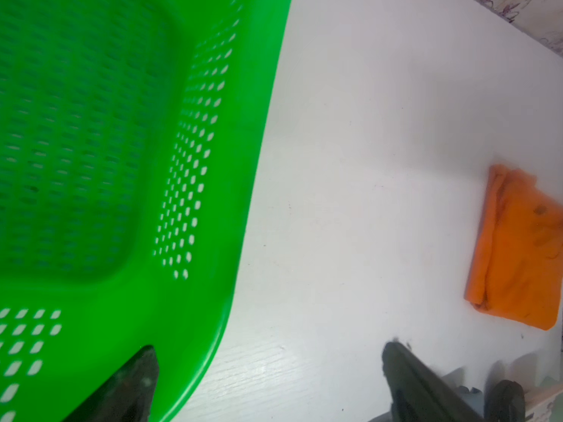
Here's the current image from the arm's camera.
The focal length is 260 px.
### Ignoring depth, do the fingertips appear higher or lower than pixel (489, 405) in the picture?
higher

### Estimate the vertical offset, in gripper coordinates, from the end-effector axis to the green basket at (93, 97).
76 mm up

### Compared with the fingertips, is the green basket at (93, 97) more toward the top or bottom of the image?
top

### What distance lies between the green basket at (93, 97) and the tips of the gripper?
173 mm

